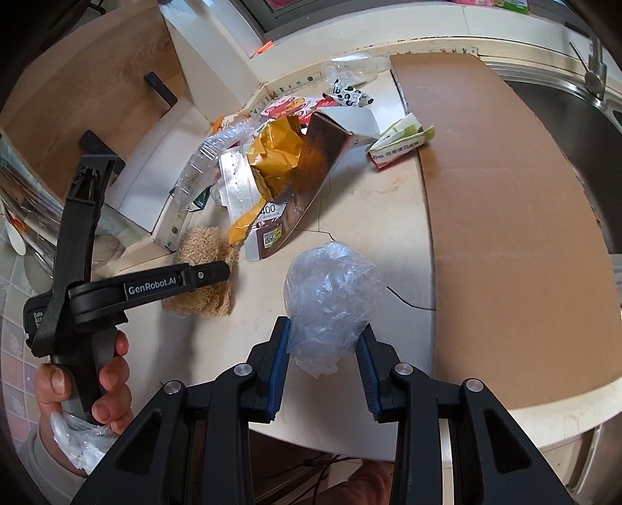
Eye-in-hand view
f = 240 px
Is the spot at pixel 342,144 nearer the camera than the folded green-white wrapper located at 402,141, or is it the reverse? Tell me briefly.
Looks like the spot at pixel 342,144.
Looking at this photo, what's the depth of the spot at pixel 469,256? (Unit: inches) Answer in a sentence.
I'd estimate 5.5 in.
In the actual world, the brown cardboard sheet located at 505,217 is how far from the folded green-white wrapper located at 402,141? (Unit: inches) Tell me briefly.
Looks like 4.2 in.
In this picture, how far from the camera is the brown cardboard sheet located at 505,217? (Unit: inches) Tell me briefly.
Estimated at 5.4 in.
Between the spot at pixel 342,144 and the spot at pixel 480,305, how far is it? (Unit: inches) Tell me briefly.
Estimated: 5.3 in.
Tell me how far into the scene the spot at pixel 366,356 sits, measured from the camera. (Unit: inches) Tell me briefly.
3.4 in from the camera.
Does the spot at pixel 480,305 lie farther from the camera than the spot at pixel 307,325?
Yes
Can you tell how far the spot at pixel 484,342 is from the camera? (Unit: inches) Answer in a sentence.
It's about 4.5 in away.
